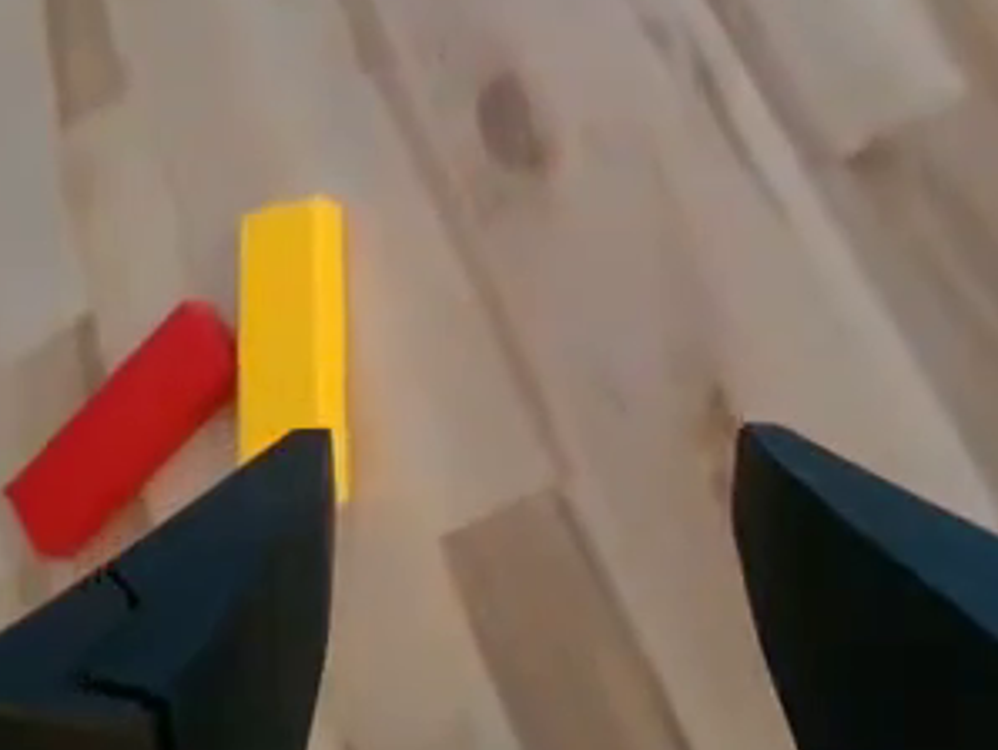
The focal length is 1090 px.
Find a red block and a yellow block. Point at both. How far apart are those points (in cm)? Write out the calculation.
Red block: at (165, 393), depth ≈ 33.5 cm
Yellow block: at (293, 336), depth ≈ 32.0 cm
Difference across the image ≈ 4.5 cm
Depth difference = 33.5 − 32.0 = 1.5 cm
Straight-line distance = √(difference across the image² + depth difference²) = √(4.5² + 1.5²) = 4.7 cm
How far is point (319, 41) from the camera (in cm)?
35.9
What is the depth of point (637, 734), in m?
0.271
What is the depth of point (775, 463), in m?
0.095
